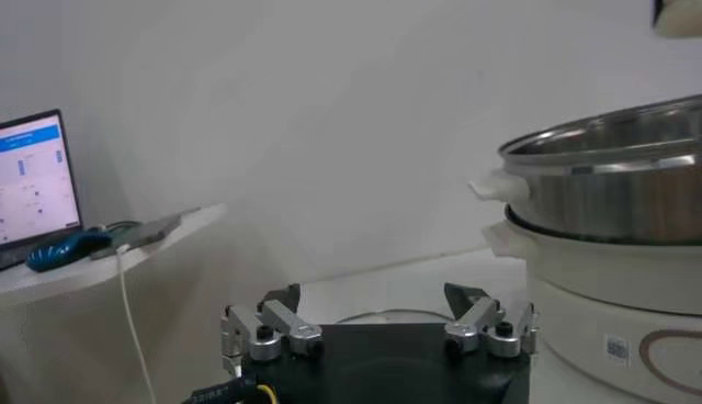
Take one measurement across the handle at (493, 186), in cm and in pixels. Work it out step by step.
True size ≈ 6.0 cm
Edge pixels: (468, 186), (528, 186)
Apparent size = 528 − 468 = 60 px
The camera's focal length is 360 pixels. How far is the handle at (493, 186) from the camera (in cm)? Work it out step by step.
Depth = focal length × true size ÷ apparent size = 360 × 6.0 ÷ 60 = 36.0 cm
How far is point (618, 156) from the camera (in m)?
0.250
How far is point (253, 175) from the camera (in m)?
0.749
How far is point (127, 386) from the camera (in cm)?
92.3
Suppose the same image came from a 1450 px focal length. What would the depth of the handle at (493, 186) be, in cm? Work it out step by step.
Depth = focal length × true size ÷ apparent size = 1450 × 6.0 ÷ 60 = 145.0 cm
